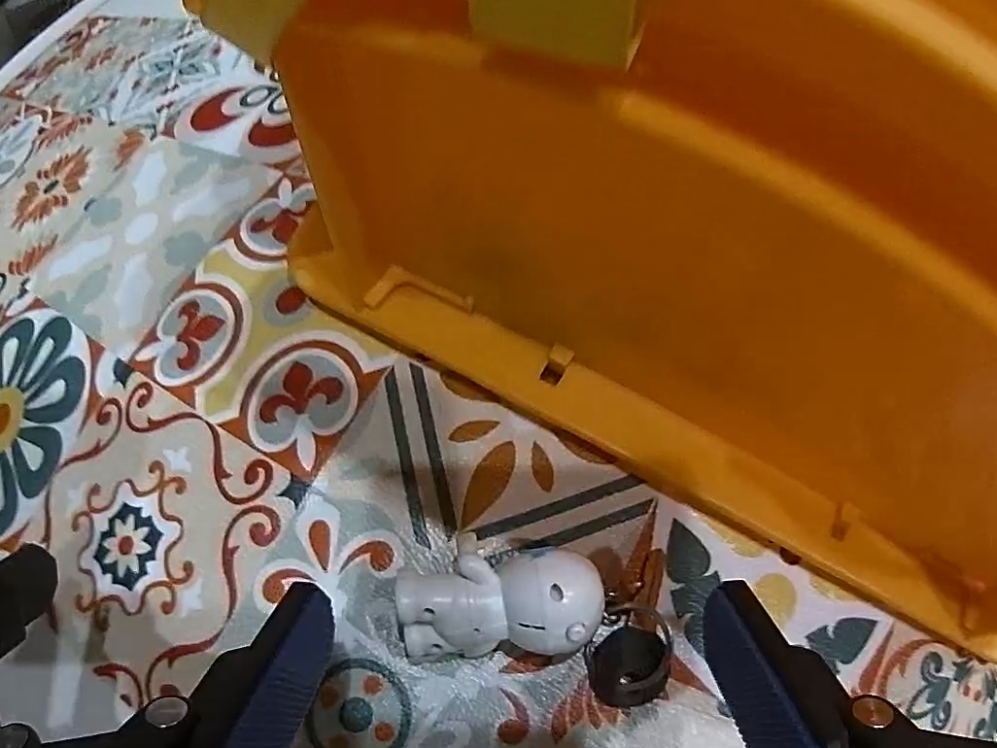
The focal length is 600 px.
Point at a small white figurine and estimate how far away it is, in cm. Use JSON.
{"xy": [498, 607], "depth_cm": 13.4}
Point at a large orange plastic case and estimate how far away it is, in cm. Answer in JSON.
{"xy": [750, 202], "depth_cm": 7.5}
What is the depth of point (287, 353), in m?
0.186
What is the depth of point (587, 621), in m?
0.137
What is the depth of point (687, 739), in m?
0.147
